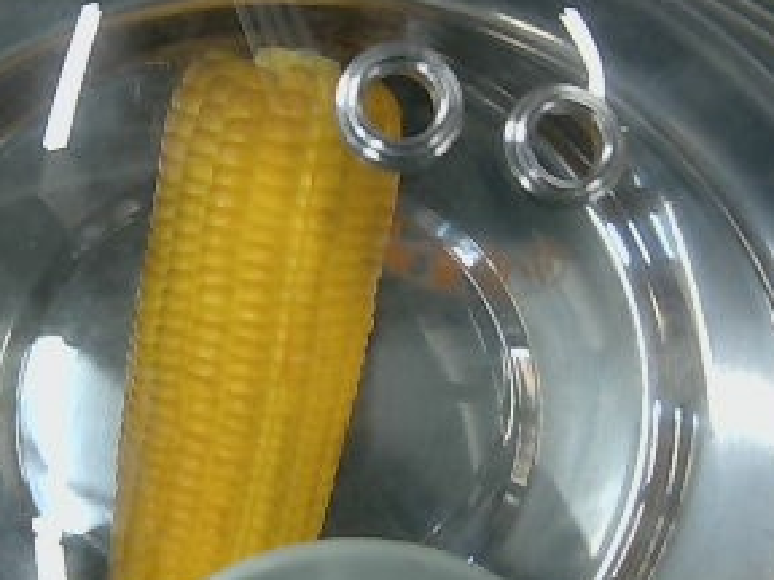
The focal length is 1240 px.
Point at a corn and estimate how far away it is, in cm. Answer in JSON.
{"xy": [267, 218], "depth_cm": 24.5}
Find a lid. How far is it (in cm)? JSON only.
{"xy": [726, 369], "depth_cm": 25.0}
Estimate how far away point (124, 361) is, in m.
0.277
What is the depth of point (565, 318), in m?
0.286
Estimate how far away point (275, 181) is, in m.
0.243
